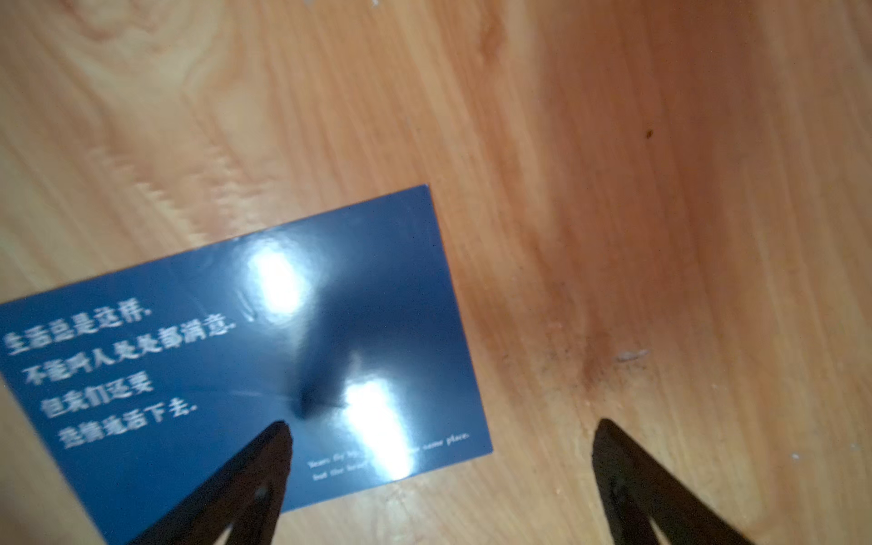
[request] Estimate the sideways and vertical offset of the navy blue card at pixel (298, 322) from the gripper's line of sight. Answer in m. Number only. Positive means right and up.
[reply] (-0.045, +0.029)
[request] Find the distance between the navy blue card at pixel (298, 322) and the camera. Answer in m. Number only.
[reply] 0.096
